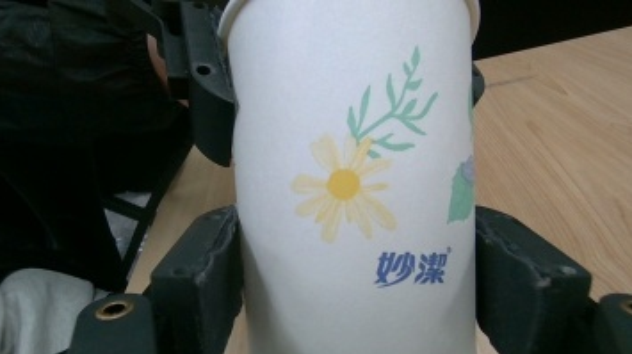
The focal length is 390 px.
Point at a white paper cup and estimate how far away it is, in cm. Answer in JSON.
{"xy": [349, 68], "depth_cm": 7.4}
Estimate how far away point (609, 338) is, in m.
0.06
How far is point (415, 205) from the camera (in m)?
0.08
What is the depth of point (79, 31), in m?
0.23
